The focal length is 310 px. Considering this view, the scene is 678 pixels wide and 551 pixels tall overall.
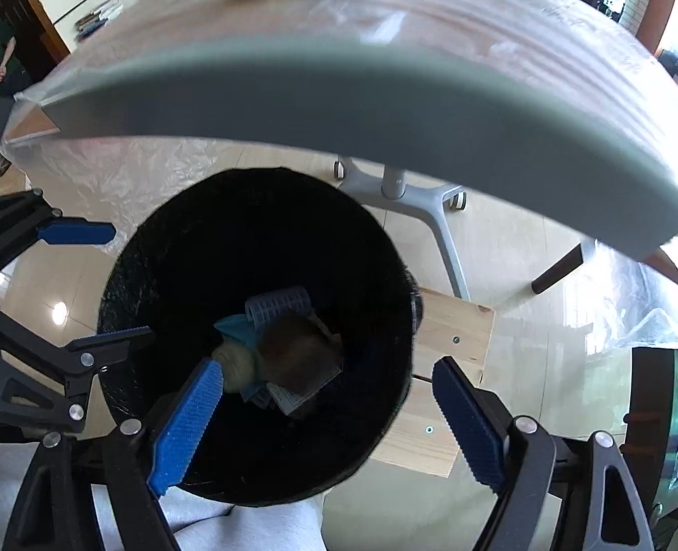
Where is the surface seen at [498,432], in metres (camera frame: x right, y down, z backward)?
(0.042, 0.041, -0.066)

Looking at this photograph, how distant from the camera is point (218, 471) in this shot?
0.166m

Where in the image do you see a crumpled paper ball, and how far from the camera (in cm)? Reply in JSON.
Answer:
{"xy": [239, 365], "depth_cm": 31.3}

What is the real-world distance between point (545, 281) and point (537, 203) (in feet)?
3.003

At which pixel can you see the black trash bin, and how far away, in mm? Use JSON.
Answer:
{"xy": [143, 257], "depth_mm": 218}

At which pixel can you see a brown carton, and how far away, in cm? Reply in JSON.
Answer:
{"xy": [299, 355], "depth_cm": 31.6}

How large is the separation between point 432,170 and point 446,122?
0.063 ft

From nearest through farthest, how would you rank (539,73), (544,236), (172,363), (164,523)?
(164,523) → (539,73) → (172,363) → (544,236)

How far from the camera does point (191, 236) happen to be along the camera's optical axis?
9.67 inches

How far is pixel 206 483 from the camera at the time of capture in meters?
0.148

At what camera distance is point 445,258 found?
77.7cm

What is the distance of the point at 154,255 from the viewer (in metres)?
0.227

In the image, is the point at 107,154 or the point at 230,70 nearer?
the point at 230,70

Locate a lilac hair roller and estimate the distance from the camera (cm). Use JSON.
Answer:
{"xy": [276, 305], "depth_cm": 32.8}

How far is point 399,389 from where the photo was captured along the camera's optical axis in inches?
6.44

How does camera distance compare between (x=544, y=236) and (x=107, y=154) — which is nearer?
(x=107, y=154)

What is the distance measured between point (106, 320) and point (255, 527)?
25.2 cm

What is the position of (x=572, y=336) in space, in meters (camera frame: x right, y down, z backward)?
(0.782, 0.195, -0.799)

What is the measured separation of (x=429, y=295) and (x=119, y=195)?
0.472 metres

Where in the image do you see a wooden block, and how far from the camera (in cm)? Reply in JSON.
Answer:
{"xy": [450, 347], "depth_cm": 39.8}

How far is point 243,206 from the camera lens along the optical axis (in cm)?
24.4

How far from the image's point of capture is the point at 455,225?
940 mm
